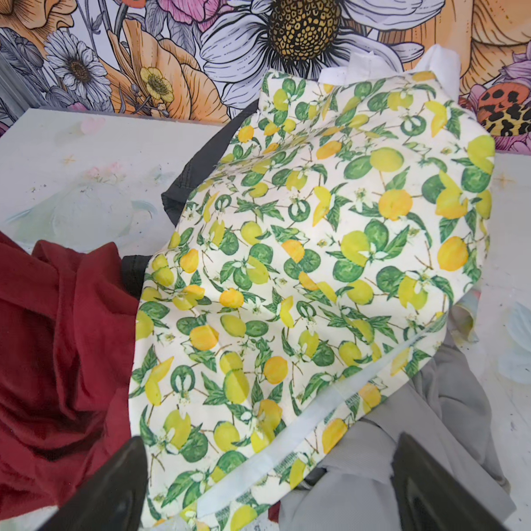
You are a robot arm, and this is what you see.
Q1. Forward gap along the tool axis between gripper tips and the lemon-print fabric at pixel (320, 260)?
A1. 16.0 cm

Q2. Where is the lemon-print fabric left-right relative to the gripper fingers, and how far?
A2. right by 4.4 cm

Q3. Work out how far the cloth at pixel (34, 316) is from the camera's viewpoint.
A3. 23.0 cm

Q4. Should the TCP slide left or right to align with the cloth at pixel (34, 316)?
A4. left

